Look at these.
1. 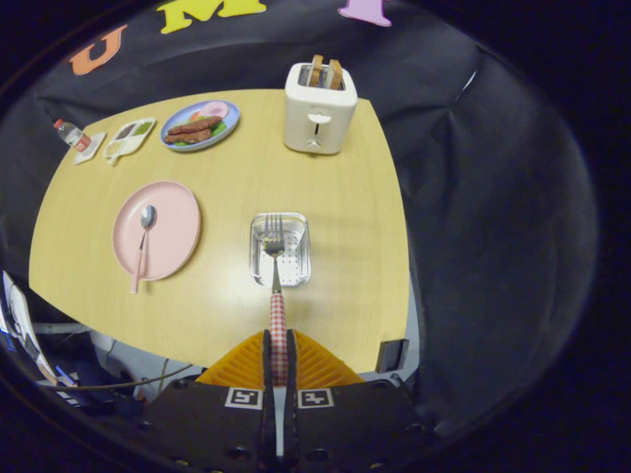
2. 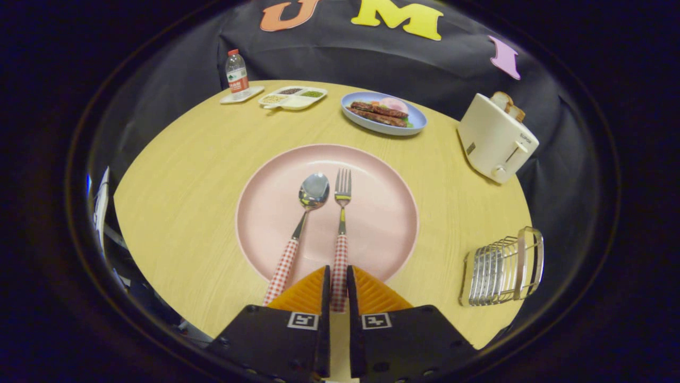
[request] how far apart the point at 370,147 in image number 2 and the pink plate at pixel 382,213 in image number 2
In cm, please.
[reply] About 14.5 cm.
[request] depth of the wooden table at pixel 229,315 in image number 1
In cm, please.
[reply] About 30.7 cm.
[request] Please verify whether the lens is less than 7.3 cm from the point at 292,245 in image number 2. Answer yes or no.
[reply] No.
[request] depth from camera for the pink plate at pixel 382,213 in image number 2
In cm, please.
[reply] About 20.2 cm.
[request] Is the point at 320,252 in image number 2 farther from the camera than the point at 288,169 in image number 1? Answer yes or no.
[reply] No.
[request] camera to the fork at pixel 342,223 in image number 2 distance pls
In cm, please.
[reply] About 18.3 cm.
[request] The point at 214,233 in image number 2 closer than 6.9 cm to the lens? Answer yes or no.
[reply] No.
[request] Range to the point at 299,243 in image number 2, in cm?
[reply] About 16.8 cm.
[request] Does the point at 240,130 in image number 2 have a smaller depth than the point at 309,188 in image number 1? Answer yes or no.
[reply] Yes.
